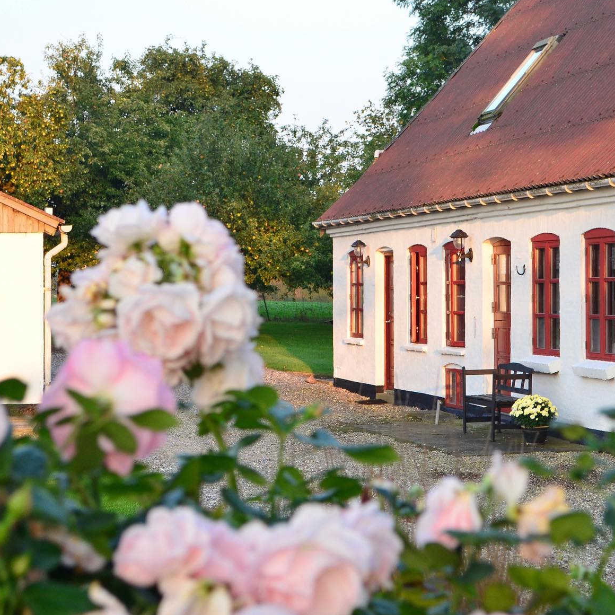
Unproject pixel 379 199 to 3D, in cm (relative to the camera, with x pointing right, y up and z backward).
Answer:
(125, 189, -1787)

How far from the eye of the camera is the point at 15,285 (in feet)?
52.5

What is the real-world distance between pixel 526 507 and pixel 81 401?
2.01ft

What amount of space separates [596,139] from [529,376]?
3.23m

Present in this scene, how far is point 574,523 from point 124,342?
1.99ft

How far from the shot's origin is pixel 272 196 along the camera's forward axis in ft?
108

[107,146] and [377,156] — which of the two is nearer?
[377,156]

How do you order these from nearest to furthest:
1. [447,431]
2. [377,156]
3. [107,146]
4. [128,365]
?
[128,365] < [447,431] < [377,156] < [107,146]

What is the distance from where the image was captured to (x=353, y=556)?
1045 millimetres

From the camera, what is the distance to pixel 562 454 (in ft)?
40.2

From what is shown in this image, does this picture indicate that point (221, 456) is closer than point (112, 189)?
Yes

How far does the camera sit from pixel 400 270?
1756 cm

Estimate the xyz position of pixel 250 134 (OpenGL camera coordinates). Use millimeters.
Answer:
(-2014, 6123, -36305)

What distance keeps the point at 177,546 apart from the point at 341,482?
1.97 ft

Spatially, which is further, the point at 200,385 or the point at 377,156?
the point at 377,156

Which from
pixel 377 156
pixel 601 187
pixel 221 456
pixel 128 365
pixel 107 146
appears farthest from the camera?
pixel 107 146

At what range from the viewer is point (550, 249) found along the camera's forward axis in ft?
44.6

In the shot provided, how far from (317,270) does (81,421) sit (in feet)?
104

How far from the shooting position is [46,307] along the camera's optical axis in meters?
18.5

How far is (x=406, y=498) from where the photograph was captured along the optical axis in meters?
2.50

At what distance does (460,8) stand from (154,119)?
699 inches

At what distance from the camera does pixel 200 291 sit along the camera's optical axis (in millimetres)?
1471

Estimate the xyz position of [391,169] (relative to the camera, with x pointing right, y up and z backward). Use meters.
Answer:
(1.51, 2.49, -18.53)
